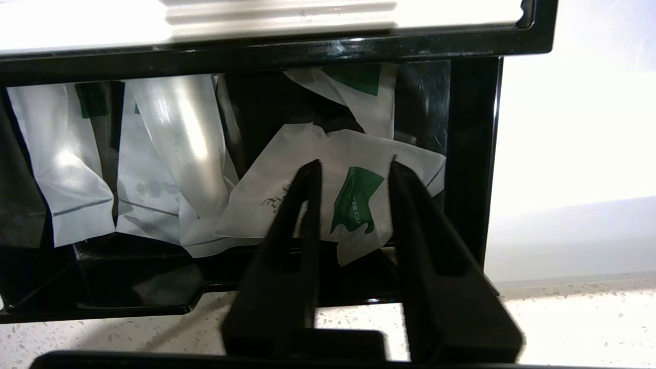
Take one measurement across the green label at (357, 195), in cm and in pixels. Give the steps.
True size ≈ 2.8 cm
Endpoints: (351, 231), (363, 168)
Apparent size = sqrt((363 - 351)^2 + (231 - 168)^2) = 64 px
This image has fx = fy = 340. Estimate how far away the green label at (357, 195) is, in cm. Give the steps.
Distance from the camera = focal length * true size / apparent size = 340 * 2.8 / 64 = 14.9 cm
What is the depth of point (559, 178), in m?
0.309
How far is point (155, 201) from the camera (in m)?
0.164
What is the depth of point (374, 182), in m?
0.147
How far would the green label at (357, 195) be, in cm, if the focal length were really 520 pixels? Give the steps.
Distance from the camera = focal length * true size / apparent size = 520 * 2.8 / 64 = 22.8 cm
